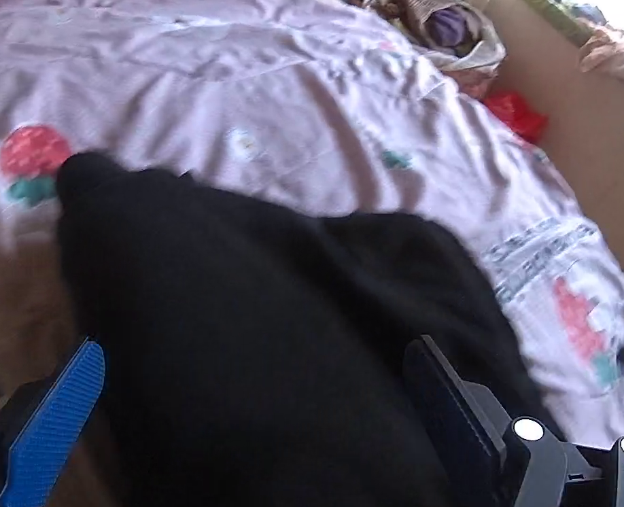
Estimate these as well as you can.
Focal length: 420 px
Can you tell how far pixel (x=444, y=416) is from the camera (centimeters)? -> approx. 9.4 cm
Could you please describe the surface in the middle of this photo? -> It is a wrinkled, pale pink fabric sheet with a printed pattern.
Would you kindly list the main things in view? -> A black cloth, a pale printed bedspread, a red item, a bag-like bundle with purple inside, and the gripper's fingers are in view.
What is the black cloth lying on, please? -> A patterned pale bedspread
